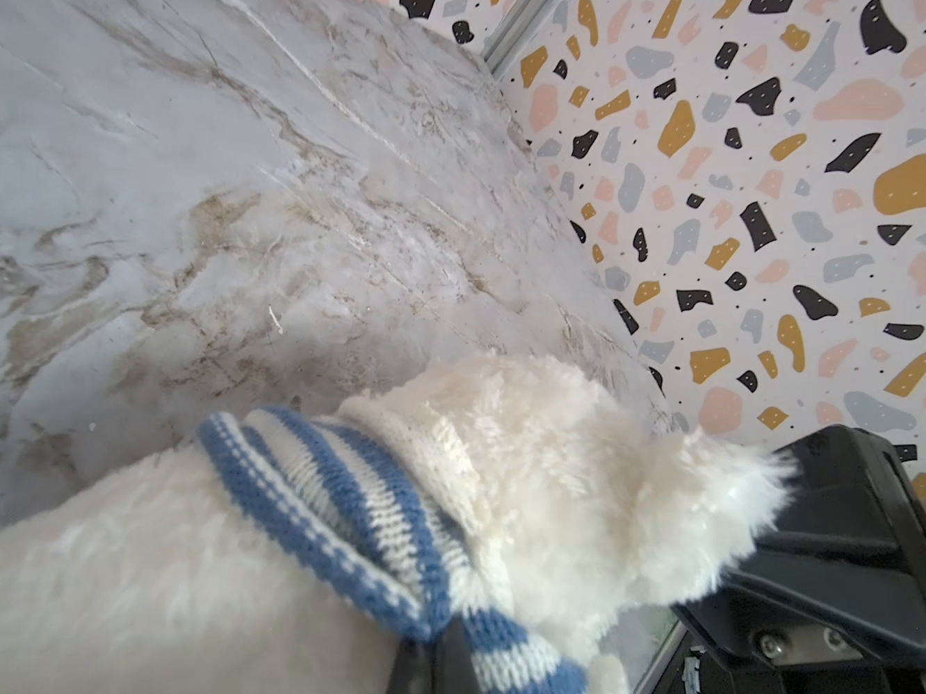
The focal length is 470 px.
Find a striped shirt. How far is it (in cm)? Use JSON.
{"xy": [350, 515], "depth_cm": 9.4}
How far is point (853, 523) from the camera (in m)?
0.145
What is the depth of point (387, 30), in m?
0.544
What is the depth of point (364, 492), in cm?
9.6
